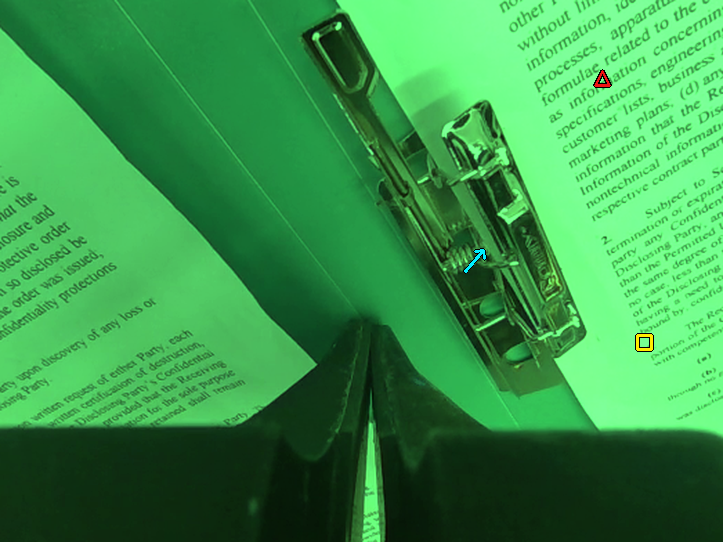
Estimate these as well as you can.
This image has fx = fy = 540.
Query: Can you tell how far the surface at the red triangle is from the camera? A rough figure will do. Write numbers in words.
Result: thirteen centimetres
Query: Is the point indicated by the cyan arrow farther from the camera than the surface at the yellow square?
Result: no
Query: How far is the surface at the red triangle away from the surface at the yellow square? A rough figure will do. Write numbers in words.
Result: ten centimetres
